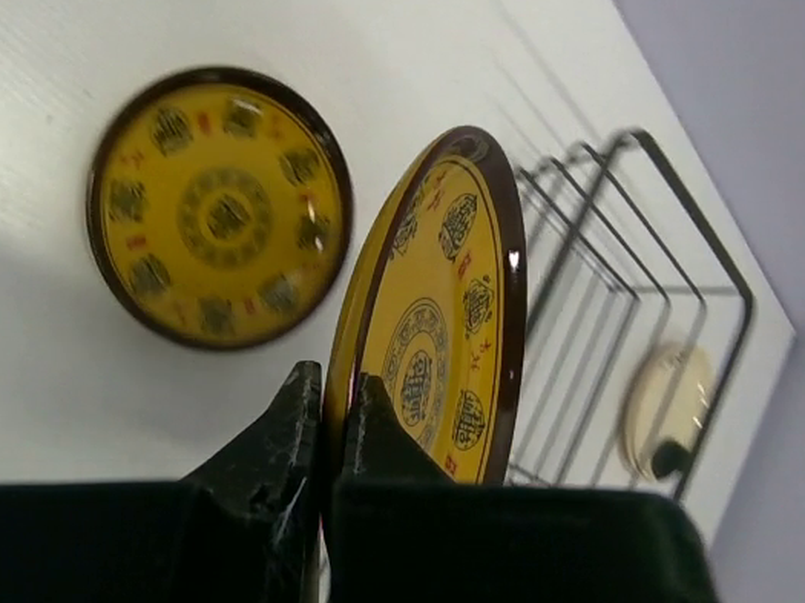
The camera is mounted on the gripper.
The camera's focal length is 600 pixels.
(1) More than 0.1 meters wide: is that true of the yellow plate located at x=221, y=197?
Solution: yes
(2) Guess how far the dish rack is from the lens. In m, please. Digits only.
Solution: 0.572
